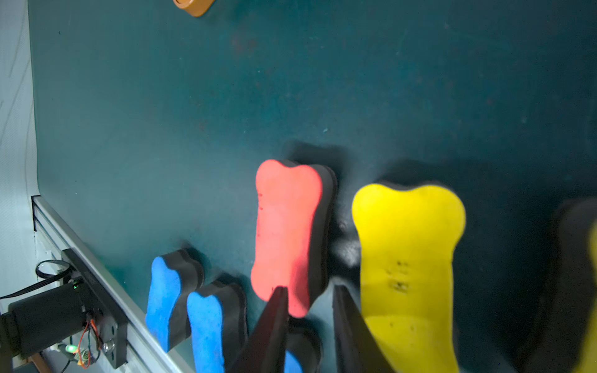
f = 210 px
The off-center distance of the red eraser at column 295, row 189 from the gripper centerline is 0.008 m to the left.
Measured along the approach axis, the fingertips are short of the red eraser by 0.025 m.
